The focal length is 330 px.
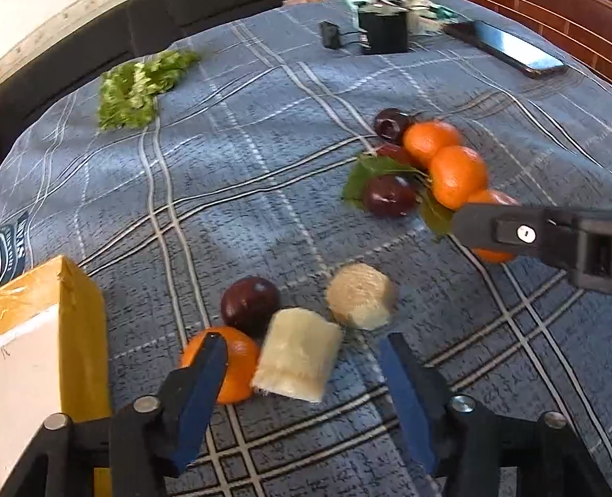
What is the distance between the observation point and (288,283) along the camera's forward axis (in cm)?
16.8

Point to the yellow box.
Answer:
(19,374)

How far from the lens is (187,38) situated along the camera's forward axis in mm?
446

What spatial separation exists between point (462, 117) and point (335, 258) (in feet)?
0.500

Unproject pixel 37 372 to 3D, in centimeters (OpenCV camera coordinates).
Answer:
(-18.2, 8.3, 15.4)

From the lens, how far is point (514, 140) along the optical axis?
0.647 feet

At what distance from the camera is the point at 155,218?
209 mm

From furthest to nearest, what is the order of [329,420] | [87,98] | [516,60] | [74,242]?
1. [87,98]
2. [516,60]
3. [74,242]
4. [329,420]

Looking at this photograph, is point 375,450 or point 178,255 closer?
point 375,450

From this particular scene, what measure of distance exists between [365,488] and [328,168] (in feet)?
0.604

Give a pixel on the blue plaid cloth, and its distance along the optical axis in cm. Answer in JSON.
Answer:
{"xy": [252, 172], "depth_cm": 21.9}

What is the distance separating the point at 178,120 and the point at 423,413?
31.3cm

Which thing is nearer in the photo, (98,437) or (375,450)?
(98,437)

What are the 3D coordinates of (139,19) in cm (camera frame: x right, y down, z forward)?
(-65.9, -91.4, 94.6)

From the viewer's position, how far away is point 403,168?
0.178 m

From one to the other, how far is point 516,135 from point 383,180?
129 mm

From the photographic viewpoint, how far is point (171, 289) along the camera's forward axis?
0.178m

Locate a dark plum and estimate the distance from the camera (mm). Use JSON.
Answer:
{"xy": [250, 305], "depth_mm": 144}

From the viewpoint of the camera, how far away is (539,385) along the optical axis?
0.114m

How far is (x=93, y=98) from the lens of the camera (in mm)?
397
